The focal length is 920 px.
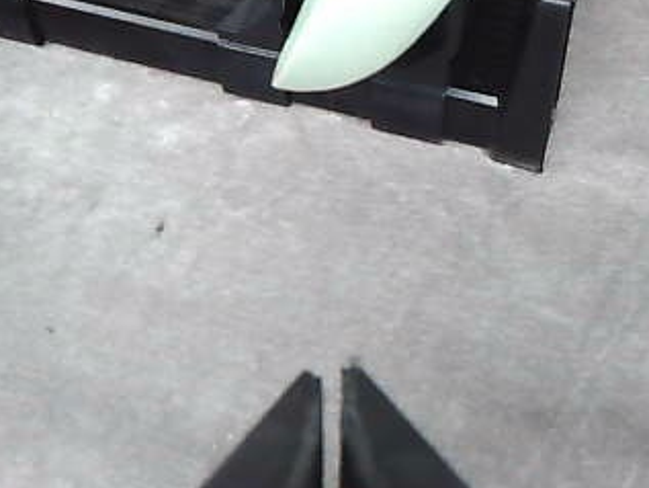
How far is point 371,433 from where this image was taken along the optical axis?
4.18 inches

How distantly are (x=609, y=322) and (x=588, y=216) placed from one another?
3.3 cm

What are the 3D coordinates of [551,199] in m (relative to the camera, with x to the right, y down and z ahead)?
(0.068, -0.013, 0.275)

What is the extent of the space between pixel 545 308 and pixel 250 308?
8.4 centimetres

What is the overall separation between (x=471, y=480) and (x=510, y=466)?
0.036ft

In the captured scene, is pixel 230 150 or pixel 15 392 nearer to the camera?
pixel 15 392

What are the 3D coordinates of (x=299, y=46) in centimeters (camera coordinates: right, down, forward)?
(-0.5, -4.3, 19.9)

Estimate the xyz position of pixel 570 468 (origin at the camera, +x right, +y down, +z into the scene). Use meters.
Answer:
(0.064, 0.058, 0.244)

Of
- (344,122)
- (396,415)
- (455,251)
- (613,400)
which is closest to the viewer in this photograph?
(396,415)

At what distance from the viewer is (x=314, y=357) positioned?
0.866ft

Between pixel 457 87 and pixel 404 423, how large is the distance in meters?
0.176

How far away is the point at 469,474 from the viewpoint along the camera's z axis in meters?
0.247

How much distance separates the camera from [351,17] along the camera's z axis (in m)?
0.185

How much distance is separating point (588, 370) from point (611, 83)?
94mm

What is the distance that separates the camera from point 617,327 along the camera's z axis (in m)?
0.258

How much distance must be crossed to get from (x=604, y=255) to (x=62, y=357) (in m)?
0.159

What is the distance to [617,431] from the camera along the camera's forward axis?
247mm

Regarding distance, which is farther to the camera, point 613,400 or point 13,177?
point 13,177

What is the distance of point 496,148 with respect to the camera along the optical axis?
0.277 m

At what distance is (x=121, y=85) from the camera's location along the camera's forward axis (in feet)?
1.014

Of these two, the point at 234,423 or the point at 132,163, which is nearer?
the point at 234,423

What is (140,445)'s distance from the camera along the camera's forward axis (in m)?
0.260

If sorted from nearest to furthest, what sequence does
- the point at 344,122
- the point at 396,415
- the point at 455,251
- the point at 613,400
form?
the point at 396,415
the point at 613,400
the point at 455,251
the point at 344,122
